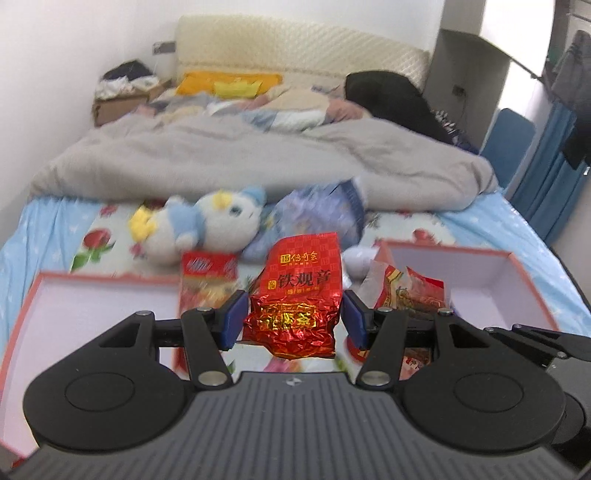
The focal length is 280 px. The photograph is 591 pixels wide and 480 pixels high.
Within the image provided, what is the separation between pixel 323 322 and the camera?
0.13 metres

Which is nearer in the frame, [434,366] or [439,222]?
[434,366]

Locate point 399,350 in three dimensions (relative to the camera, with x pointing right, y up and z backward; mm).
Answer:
(31, -35, -72)

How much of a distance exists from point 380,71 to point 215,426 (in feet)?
4.69

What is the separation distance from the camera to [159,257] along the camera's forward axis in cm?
42.9

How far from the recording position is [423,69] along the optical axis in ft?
5.42

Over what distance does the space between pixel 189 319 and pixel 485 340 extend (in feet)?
0.34

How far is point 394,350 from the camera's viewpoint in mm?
72

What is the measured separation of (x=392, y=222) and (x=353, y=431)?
66.9 cm

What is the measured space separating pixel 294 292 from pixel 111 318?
0.37 m

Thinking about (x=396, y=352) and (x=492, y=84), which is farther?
(x=492, y=84)

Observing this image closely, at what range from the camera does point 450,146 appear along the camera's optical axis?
893 millimetres

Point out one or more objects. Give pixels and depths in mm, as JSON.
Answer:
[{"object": "white plush toy", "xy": [207, 225], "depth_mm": 460}, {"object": "blue bag", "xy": [321, 214], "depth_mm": 524}, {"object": "red foil tea packet", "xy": [297, 292], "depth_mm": 152}, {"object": "blue chair", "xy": [508, 137], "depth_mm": 1381}, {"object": "grey duvet", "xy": [240, 163], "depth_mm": 654}, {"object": "pink lid", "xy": [92, 307], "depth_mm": 362}]

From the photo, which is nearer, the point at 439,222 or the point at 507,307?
the point at 507,307

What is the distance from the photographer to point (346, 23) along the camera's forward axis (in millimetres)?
1487

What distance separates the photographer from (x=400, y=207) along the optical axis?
2.300 feet

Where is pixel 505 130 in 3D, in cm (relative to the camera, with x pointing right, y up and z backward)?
(144.4, 69.2, -139.0)

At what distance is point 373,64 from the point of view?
5.354ft
